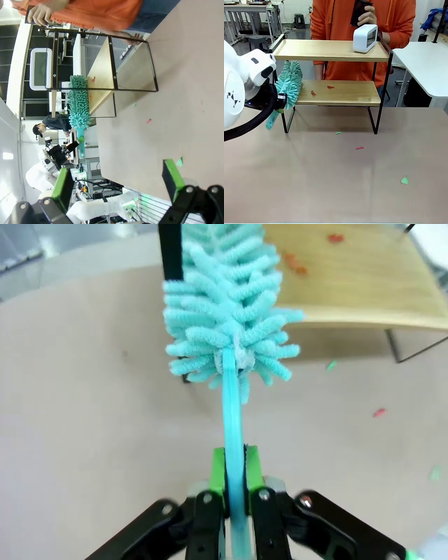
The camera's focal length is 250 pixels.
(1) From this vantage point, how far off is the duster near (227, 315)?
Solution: 11.6 cm
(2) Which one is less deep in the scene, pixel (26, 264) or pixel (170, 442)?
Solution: pixel (170, 442)
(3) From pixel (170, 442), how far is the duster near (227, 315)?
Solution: 25.7 cm
